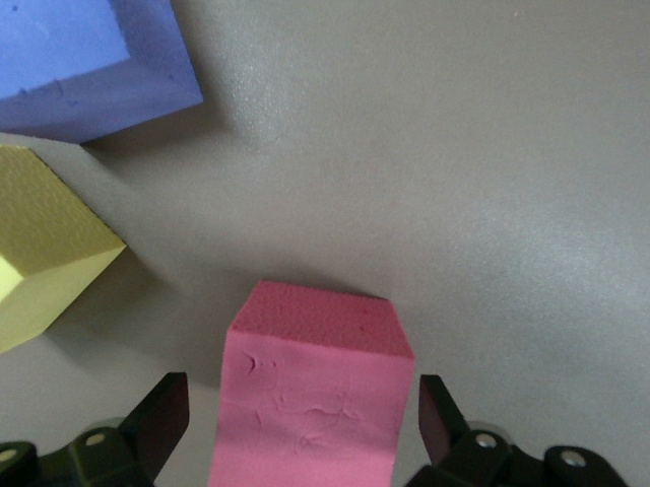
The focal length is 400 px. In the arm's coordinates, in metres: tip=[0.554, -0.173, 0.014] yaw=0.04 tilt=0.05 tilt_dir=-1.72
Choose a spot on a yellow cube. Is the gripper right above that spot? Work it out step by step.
Yellow cube: at (47, 250)
Where the gripper would land: (303, 396)
Offset right in the image: about -0.084 m
Offset up in the image: about 0.066 m
Image right, in the arm's axes = (cos(yaw), sin(yaw)) = (cos(0.04), sin(0.04)) = (0.999, 0.040)
Image up, in the arm's axes = (-sin(yaw), cos(yaw)) = (-0.040, 0.999)
Move = offset right * image right + offset up * image up = -0.084 * (0.999, 0.040) + 0.066 * (-0.040, 0.999) = (-0.087, 0.063) m
Target = tip + move = (0.554, -0.173) + (-0.087, 0.063) = (0.467, -0.110) m
Distance to move = sqrt((-0.087)^2 + 0.063^2) = 0.107 m
Lined up (within 0.02 m)? 0.107 >= 0.02, so no
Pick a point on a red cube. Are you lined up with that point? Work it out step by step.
Red cube: at (311, 402)
Where the gripper would land: (303, 396)
Offset right in the image: about 0.006 m
Offset up in the image: about 0.020 m
Image right, in the arm's axes = (cos(yaw), sin(yaw)) = (cos(0.04), sin(0.04)) = (0.999, 0.040)
Image up, in the arm's axes = (-sin(yaw), cos(yaw)) = (-0.040, 0.999)
Move = offset right * image right + offset up * image up = 0.006 * (0.999, 0.040) + 0.020 * (-0.040, 0.999) = (0.005, 0.020) m
Target = tip + move = (0.554, -0.173) + (0.005, 0.020) = (0.559, -0.153) m
Distance to move = sqrt(0.005^2 + 0.020^2) = 0.021 m
Lined up (within 0.02 m)? 0.021 >= 0.02, so no
